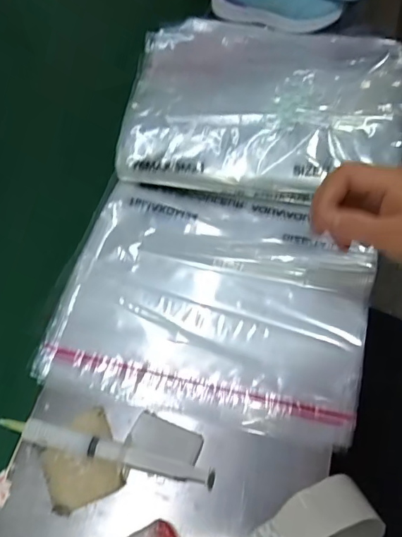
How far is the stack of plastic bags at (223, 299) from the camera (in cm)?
42.7
